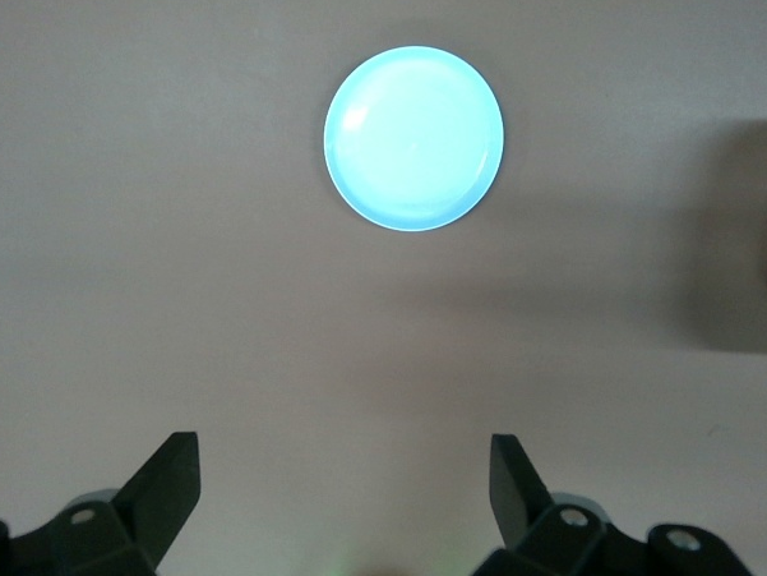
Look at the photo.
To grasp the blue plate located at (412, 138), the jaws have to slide right.
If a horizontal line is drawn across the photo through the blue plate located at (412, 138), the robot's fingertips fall below it.
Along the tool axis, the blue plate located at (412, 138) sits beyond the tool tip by 38 centimeters.
